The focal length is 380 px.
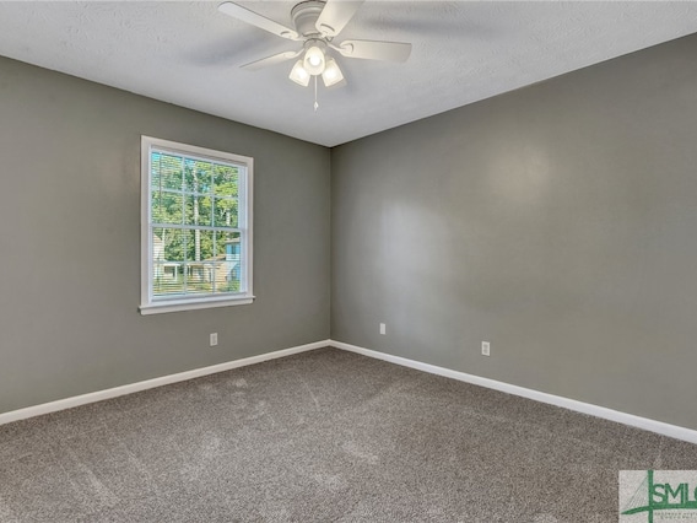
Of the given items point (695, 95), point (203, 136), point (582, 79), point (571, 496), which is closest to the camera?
point (571, 496)

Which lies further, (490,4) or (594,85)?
(594,85)

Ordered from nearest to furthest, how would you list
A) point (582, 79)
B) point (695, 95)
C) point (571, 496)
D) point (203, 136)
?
point (571, 496) → point (695, 95) → point (582, 79) → point (203, 136)

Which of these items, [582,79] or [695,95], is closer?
[695,95]

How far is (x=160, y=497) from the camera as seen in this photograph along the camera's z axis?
1.86 m

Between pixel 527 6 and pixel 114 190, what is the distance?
322 centimetres

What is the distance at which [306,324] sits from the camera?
4.61 meters

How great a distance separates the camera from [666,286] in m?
2.47

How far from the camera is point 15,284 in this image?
106 inches

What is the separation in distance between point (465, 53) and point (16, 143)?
10.5ft

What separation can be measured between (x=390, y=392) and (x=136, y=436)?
6.29 ft

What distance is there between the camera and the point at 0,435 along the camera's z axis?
8.14 ft

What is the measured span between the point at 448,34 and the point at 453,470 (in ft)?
8.49

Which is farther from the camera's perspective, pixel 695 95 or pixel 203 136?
pixel 203 136

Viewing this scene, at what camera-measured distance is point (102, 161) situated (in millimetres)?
3073

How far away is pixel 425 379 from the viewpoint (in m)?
3.57

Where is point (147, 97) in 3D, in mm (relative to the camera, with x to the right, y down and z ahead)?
(-1746, -1425, 3305)

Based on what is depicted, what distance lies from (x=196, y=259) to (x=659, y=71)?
3.94m

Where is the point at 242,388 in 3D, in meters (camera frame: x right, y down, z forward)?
(-0.93, 1.12, 3.33)

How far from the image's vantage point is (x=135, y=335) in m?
3.28

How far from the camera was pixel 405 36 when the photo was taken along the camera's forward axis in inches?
94.1

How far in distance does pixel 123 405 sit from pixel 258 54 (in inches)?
111

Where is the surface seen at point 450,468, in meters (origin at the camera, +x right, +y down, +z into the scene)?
(0.57, 1.15, 2.10)
